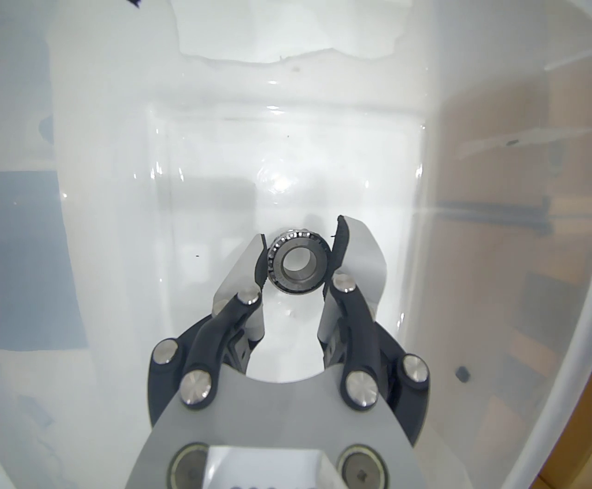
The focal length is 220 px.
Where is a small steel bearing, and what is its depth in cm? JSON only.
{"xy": [307, 277], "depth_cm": 13.0}
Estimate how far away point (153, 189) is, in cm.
12.5
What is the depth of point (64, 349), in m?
0.14
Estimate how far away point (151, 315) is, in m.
0.14
